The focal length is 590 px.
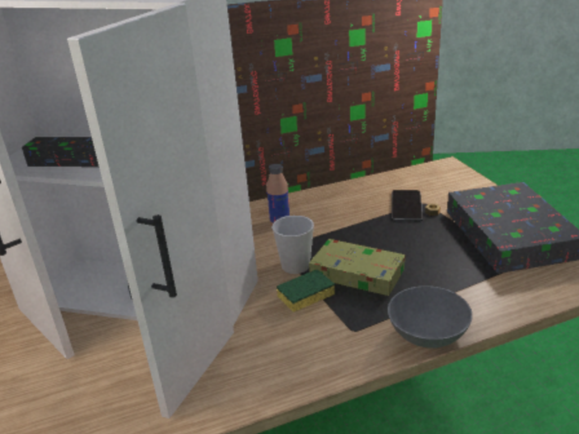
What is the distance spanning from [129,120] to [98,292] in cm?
58.0

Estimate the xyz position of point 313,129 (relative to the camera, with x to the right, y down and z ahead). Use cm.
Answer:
(6.7, -24.3, 163.0)

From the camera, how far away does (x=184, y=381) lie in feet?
3.073

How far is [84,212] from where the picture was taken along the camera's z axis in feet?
4.100

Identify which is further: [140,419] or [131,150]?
[140,419]

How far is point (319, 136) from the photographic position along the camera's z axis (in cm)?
164.6

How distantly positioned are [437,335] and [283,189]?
0.504 m

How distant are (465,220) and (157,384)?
764mm

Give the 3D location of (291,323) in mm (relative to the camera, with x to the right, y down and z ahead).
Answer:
(4, 198, 1090)

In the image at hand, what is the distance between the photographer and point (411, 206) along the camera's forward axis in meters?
1.428

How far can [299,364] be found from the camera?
0.994 metres

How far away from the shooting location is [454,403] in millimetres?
1978

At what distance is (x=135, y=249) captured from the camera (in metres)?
0.772

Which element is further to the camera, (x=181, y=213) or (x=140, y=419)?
(x=140, y=419)

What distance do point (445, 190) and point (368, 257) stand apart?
1.402 ft

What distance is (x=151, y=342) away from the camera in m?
0.838
